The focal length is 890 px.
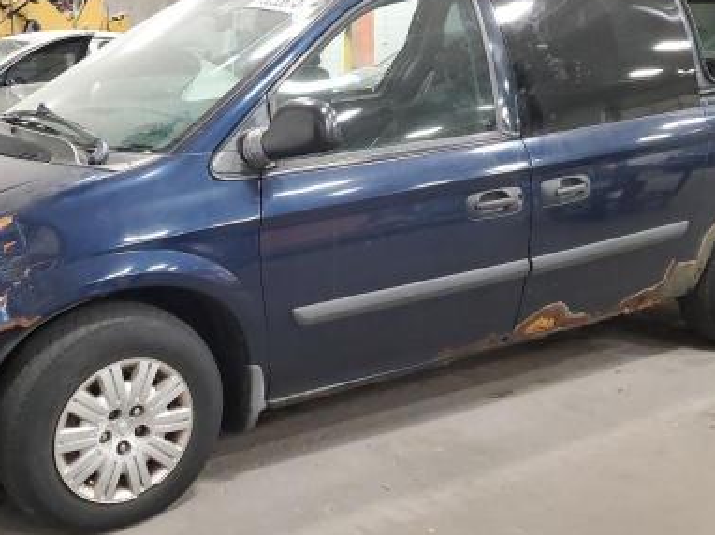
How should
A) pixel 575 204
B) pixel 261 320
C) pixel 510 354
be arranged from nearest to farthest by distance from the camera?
pixel 261 320
pixel 575 204
pixel 510 354

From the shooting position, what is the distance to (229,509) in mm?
2660

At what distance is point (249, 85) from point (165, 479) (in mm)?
1160

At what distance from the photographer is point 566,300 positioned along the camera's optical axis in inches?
128

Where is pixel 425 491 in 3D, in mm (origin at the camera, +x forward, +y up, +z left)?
(2795, -678, -204)

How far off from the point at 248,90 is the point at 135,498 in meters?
1.20

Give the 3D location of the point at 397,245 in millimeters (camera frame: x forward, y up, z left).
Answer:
(2745, 67, -121)

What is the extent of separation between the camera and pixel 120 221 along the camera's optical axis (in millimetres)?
2311

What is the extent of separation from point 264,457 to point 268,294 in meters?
0.69

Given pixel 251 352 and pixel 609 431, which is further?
pixel 609 431

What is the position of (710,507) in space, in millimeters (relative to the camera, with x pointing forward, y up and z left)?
(2753, -698, -1026)

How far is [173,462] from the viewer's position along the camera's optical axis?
2548 mm

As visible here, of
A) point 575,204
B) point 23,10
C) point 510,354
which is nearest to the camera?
point 575,204

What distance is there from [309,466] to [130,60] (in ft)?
5.10

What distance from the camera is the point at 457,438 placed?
3.14 metres

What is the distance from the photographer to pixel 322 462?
2938mm

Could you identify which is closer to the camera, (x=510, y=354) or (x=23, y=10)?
(x=510, y=354)

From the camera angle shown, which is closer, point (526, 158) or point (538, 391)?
point (526, 158)

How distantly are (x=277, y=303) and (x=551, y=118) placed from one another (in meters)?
1.16

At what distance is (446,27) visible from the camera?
9.87 ft

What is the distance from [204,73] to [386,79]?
2.11 feet

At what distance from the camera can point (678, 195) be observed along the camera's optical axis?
11.2ft

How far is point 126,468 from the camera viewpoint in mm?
2474
